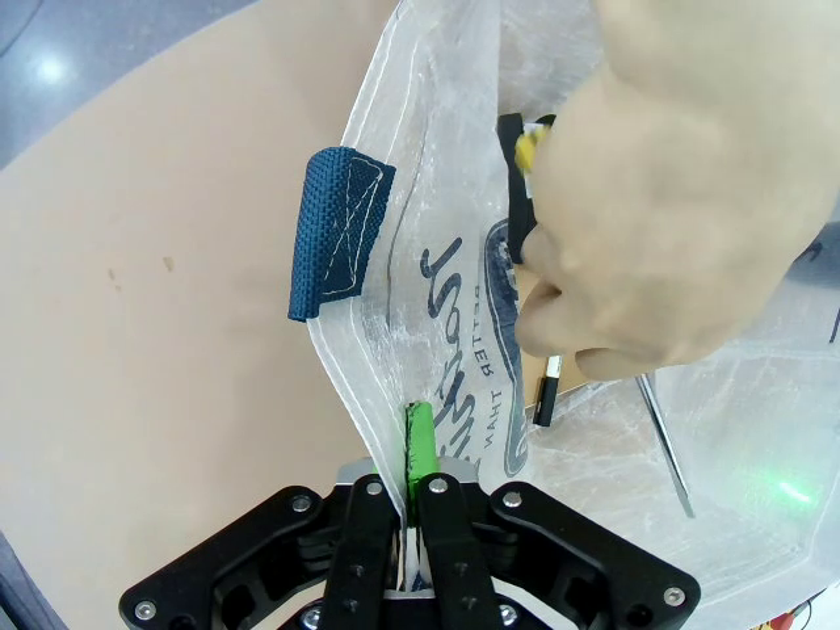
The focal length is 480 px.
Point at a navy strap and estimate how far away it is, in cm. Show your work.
Position in the image: (335, 230)
Edges: (314, 317), (355, 152)
Size in the image = sqrt((355 - 314)^2 + (317 - 152)^2) = 170 px
True size ≈ 3.9 cm
Distance from the camera = focal length * true size / size in the image = 480 * 3.9 / 170 = 11.0 cm
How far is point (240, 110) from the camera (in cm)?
34.8
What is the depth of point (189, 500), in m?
0.36
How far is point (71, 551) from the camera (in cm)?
35.7
